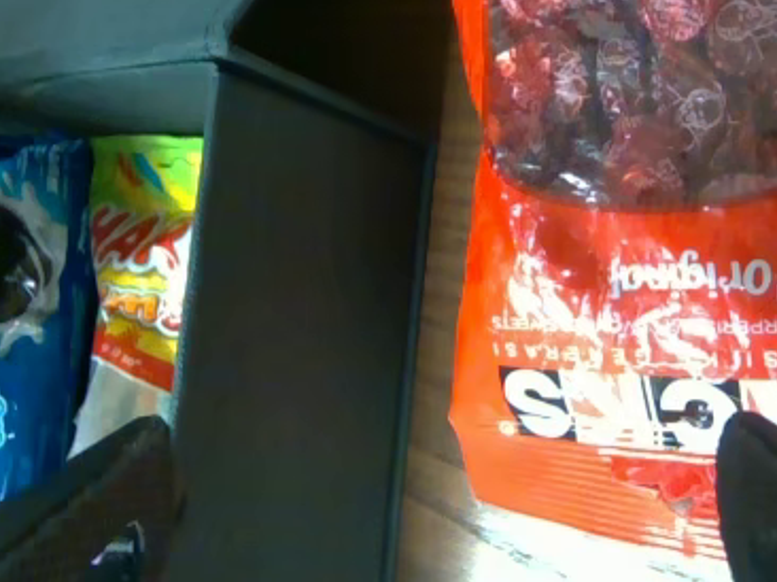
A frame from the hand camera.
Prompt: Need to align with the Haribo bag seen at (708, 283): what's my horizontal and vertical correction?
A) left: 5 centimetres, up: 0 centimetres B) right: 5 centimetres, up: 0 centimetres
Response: B) right: 5 centimetres, up: 0 centimetres

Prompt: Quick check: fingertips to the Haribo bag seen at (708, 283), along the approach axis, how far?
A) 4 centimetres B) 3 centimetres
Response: A) 4 centimetres

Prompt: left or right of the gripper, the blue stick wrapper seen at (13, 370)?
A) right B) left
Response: B) left

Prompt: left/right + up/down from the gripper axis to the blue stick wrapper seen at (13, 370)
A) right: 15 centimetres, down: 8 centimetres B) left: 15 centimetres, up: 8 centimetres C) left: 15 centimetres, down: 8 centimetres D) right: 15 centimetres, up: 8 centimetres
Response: C) left: 15 centimetres, down: 8 centimetres

